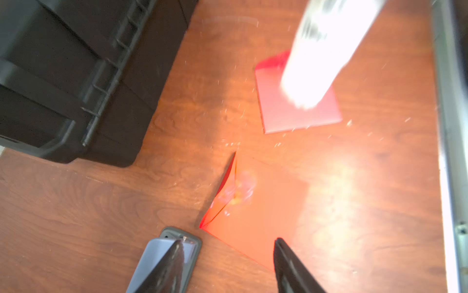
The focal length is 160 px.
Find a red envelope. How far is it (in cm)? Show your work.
Pixel: (252, 214)
Opposite edges: (218, 190), (295, 229)
Apparent size = √((295 − 218)² + (229 − 190)²) = 86 px
Actual size ≈ 13.4 cm
Depth = focal length × actual size ÷ apparent size = 160 × 13.4 ÷ 86 = 24.9 cm
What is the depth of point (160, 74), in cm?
30.9
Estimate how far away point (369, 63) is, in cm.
31.4
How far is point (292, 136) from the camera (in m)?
0.297
